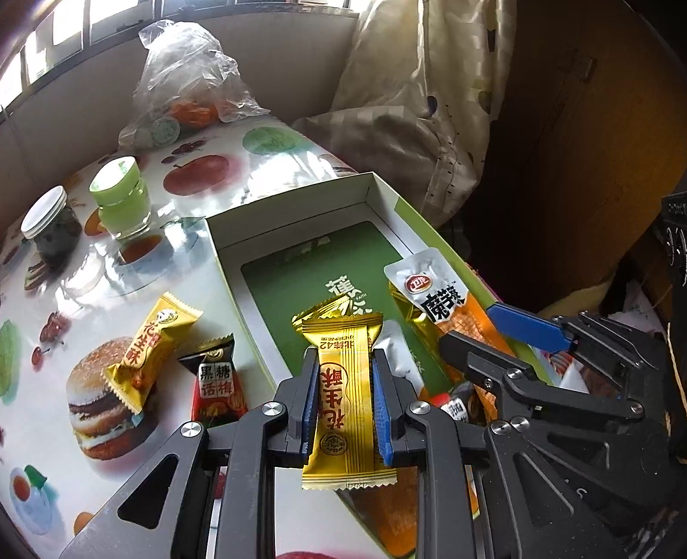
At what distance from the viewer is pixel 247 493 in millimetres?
44

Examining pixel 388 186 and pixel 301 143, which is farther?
pixel 301 143

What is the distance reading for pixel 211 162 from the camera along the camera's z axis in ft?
0.90

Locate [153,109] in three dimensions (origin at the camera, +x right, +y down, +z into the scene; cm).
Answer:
(-27.0, -24.6, 25.2)

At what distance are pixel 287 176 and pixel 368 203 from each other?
93 mm

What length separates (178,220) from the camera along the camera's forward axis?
21.3cm

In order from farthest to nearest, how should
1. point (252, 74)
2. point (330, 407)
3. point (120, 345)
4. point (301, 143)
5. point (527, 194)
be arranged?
point (527, 194) > point (252, 74) > point (301, 143) > point (120, 345) > point (330, 407)

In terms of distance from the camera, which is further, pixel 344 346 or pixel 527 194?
pixel 527 194

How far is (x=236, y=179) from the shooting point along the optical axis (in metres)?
0.26

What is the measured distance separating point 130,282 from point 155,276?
0.083 ft

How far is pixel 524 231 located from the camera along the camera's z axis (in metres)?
0.71

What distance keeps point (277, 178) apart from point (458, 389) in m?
0.25

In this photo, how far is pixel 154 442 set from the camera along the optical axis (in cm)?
11.0

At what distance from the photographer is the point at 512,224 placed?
2.424 feet

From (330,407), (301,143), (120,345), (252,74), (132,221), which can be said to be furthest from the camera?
(252,74)

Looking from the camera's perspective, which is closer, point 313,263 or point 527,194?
point 313,263

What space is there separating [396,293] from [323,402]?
8.4cm

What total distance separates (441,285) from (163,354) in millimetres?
181

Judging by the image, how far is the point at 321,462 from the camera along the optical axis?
3.47 inches

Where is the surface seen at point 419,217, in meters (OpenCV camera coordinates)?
(0.058, -0.048, 0.197)

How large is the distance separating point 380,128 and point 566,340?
1.648 ft

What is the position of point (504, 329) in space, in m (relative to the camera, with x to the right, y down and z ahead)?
(0.101, 0.030, 0.145)

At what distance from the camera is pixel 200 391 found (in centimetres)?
11.9
